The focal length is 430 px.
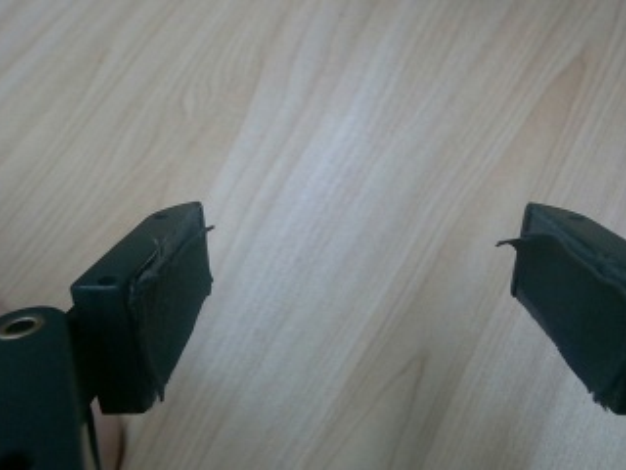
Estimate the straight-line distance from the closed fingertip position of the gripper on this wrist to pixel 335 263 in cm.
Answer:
5.6

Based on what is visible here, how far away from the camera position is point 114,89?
23.6 cm

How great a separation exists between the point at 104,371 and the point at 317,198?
0.117 metres

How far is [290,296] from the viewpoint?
165 mm

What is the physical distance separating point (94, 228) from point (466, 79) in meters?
0.182

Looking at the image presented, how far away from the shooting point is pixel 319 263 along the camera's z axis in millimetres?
168

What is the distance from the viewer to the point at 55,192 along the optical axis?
215 mm

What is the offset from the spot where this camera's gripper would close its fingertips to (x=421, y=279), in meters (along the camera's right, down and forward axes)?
(0.026, 0.014, 0.045)

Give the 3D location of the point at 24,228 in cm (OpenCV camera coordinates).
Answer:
(-14.0, -0.3, 21.1)

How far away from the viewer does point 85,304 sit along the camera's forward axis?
0.072 meters

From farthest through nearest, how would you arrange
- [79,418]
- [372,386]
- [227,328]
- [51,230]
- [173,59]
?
[173,59], [51,230], [227,328], [372,386], [79,418]

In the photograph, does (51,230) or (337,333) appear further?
(51,230)

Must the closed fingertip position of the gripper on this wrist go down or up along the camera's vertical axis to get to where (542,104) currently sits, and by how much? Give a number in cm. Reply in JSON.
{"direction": "up", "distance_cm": 5.6}

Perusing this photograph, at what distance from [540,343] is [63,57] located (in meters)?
0.291

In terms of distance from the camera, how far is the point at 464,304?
149mm

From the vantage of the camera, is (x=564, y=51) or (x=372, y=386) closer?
(x=372, y=386)

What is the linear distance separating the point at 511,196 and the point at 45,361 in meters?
0.154

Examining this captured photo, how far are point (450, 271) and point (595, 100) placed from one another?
0.094 m

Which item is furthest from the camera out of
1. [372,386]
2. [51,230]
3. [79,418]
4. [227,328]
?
[51,230]

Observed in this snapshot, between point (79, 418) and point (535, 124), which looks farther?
point (535, 124)

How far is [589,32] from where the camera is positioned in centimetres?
17.9

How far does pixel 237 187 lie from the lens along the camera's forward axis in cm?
19.1

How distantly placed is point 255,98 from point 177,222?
0.429ft

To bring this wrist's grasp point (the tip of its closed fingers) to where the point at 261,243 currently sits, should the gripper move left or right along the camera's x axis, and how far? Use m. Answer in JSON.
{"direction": "left", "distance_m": 0.036}

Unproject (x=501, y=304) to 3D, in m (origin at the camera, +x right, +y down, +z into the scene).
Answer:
(0.066, 0.024, 0.146)

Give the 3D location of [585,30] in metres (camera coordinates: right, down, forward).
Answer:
(0.120, -0.090, 0.180)

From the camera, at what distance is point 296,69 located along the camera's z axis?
21.0cm
